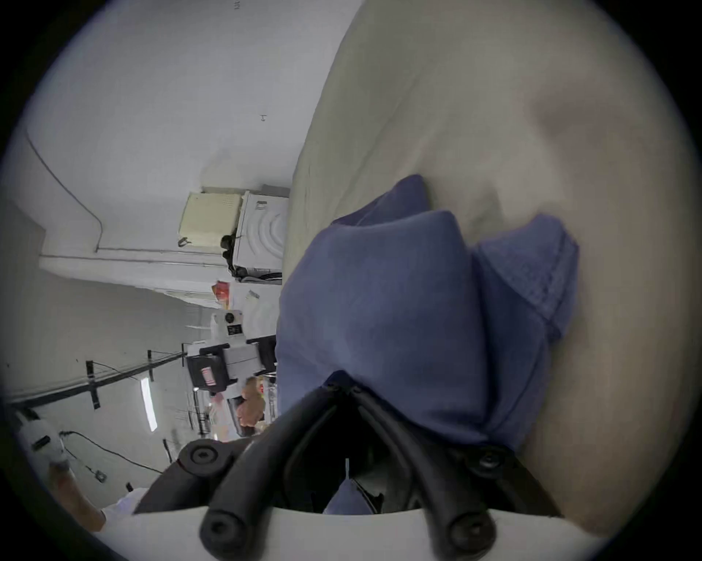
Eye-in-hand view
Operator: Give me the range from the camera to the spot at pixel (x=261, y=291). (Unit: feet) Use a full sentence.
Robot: The camera is separated from the spot at pixel (x=261, y=291) by 3.9 ft.
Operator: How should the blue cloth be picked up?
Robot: Pinch a fold of it firmly between the fingers and lift it slowly so it doesn't slip or snag.
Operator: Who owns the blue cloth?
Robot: Can't tell from the photo.
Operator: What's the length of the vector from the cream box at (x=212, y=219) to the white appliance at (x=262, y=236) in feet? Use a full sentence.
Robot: Going straight from the cream box at (x=212, y=219) to the white appliance at (x=262, y=236) covers 1.5 ft.
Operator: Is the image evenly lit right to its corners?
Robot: No, the corners fade to black around the round fisheye view.
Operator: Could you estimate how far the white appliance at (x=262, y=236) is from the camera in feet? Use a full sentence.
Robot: Looking through the camera, the white appliance at (x=262, y=236) is about 4.2 ft away.
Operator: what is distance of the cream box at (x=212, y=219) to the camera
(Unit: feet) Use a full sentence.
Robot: Judging by eye, the cream box at (x=212, y=219) is 4.1 ft from the camera.
